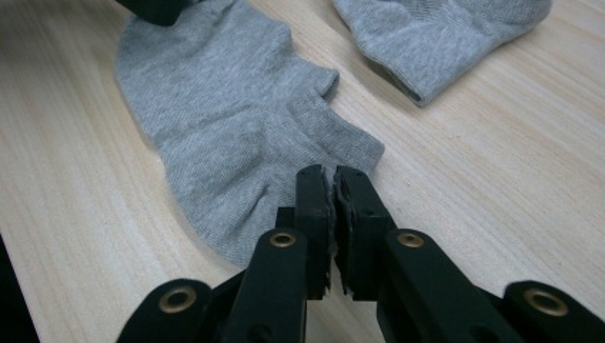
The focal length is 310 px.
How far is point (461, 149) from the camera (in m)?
0.124
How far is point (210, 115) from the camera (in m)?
0.119
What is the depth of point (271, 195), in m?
0.100
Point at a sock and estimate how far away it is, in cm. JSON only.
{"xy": [240, 125], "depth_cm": 11.2}
